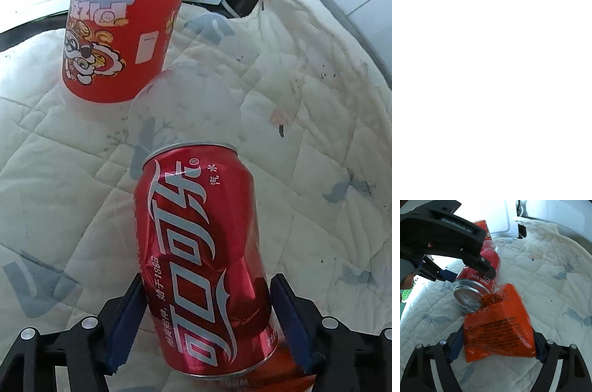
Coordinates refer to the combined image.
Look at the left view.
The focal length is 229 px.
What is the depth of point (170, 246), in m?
0.10
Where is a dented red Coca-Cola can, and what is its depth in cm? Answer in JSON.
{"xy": [205, 261], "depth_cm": 9.8}
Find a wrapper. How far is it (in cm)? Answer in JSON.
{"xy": [275, 383], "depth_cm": 11.8}
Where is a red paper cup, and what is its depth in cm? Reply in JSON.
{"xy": [112, 43], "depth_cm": 8.2}
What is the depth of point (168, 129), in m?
0.15
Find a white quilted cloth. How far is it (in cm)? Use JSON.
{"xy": [23, 202], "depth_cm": 10.7}
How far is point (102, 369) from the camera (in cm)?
6.3
